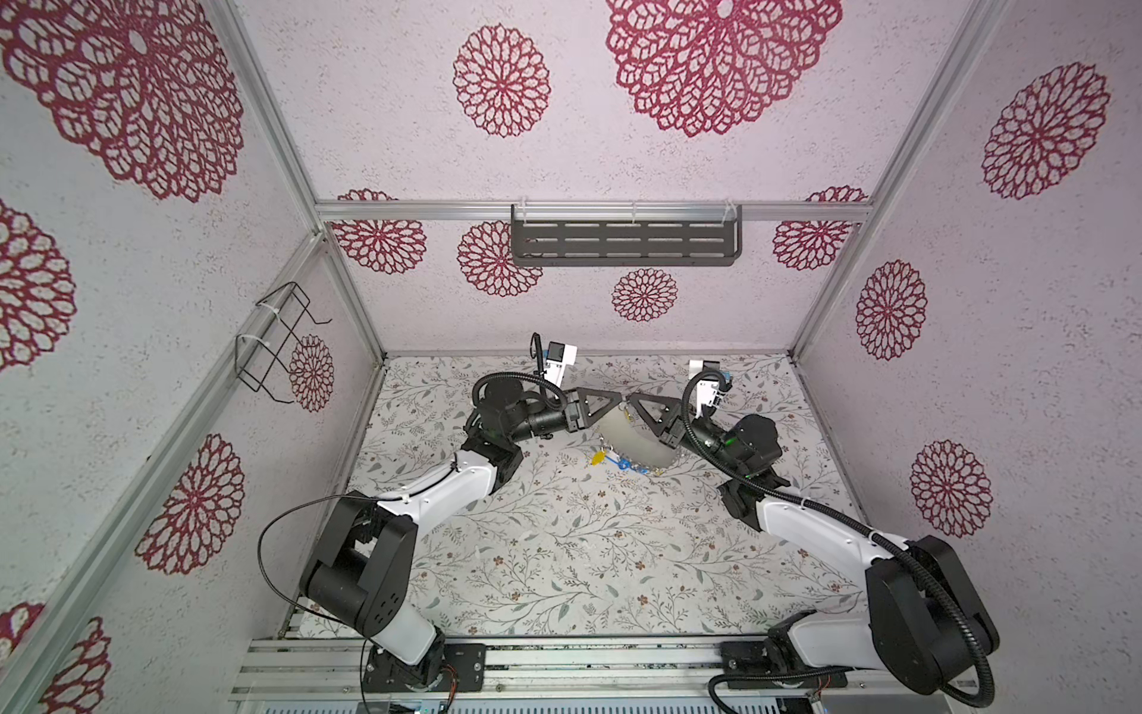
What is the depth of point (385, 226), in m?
0.989
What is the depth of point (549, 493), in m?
0.973
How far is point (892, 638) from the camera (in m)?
0.449
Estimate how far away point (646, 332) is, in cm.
124.9
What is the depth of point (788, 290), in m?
1.135
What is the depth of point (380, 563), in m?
0.448
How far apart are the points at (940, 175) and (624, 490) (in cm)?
83.8
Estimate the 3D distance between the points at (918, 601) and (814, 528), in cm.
12.2
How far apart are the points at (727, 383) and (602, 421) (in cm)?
20.3
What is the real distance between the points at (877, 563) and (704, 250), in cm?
70.6
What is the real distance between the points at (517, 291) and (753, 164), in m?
0.591
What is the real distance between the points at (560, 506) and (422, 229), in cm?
68.7
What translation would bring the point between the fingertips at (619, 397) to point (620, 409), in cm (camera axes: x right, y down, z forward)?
0.1, 2.1, 0.4
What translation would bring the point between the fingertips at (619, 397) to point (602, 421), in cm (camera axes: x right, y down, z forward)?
-3.0, 3.9, -1.8
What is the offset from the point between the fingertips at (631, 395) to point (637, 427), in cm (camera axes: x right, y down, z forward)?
0.6, 5.2, -1.9
